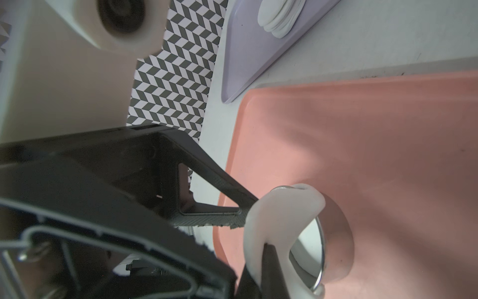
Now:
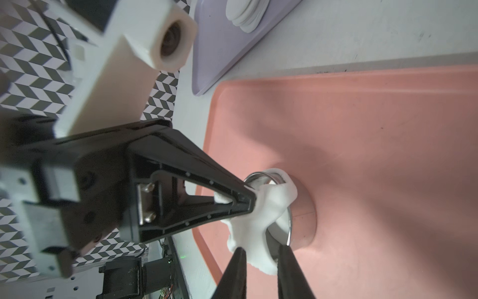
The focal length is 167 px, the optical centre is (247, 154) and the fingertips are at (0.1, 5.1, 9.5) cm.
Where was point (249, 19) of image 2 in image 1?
[282, 23]
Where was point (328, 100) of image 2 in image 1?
[378, 111]
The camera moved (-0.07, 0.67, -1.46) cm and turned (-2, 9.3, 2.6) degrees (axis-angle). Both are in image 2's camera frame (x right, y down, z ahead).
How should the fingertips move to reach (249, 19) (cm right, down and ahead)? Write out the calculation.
Same point in image 1: (282, 23)
Lens distortion: small
With the camera's turn undone = (282, 23) rotated by (2, -9.3, -2.6) degrees = (249, 15)
Shift in y = 15 − 19 = -4 px, too small to triangulate
Depth ≈ 21.4 cm
Right of the camera ≈ 0.3 cm
Down from the camera ≈ -16.2 cm
From the fingertips = (right, down, depth) − fingertips = (0.3, -16.2, 21.4) − (0.1, 5.1, 9.5) = (0.2, -21.3, 11.9) cm
Between the fingers? no
